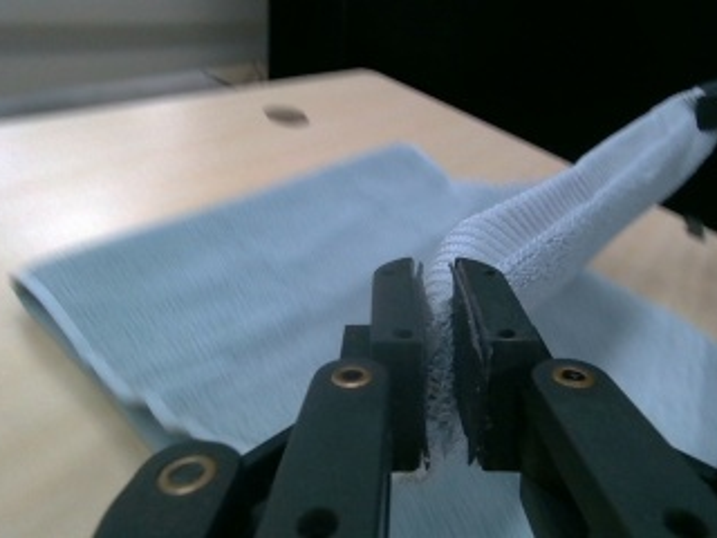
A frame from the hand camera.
Q1. Estimate the distance from the camera to the towel near (541, 236). In inches, please.
A1. 6.3

Q2. What's the depth of the spot at pixel (146, 240) in this frame (inches)?
A2. 13.1

Q3. Who's farther from the camera here, the spot at pixel (406, 384) or the spot at pixel (119, 467)?
A3. spot at pixel (119, 467)

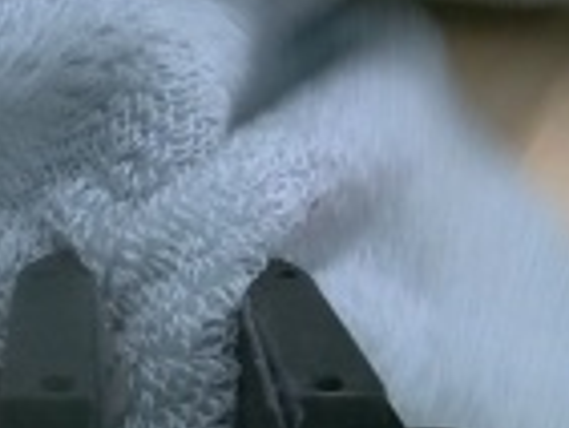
Q4. Estimate the distance from the camera to the spot at pixel (296, 179). In inches, please.
A4. 4.8

Q5. What's the depth of the towel near (187, 46) in this frame (inches)?
A5. 4.7

Q6. Who's farther from the camera here, the spot at pixel (14, 373) or the spot at pixel (211, 139)?
A6. spot at pixel (211, 139)

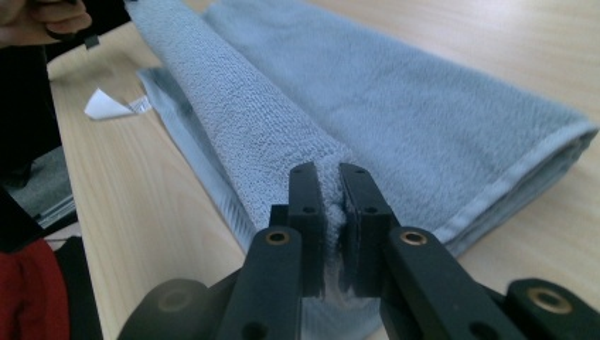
Q7. Estimate the distance from the camera to the grey towel near (396, 106). In inches, please.
A7. 8.1

Q8. What's the depth of the spot at pixel (430, 224) in this frame (inches)?
A8. 5.4

Q9. Who's farther from the camera here, the spot at pixel (501, 146) or the spot at pixel (215, 40)?
A9. spot at pixel (215, 40)

